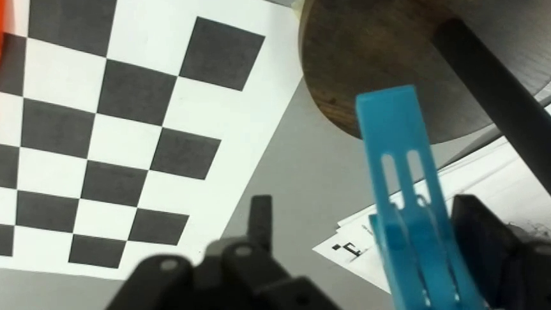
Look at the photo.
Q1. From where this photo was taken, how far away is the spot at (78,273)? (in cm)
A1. Close to 39.2 cm.

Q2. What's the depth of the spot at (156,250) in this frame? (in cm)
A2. About 38.5 cm from the camera.

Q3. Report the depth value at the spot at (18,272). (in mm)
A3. Approximately 382 mm.

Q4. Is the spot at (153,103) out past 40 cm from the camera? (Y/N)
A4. N

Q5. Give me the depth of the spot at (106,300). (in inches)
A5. Approximately 16.8 in.

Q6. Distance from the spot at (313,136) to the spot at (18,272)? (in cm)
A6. About 26.8 cm.

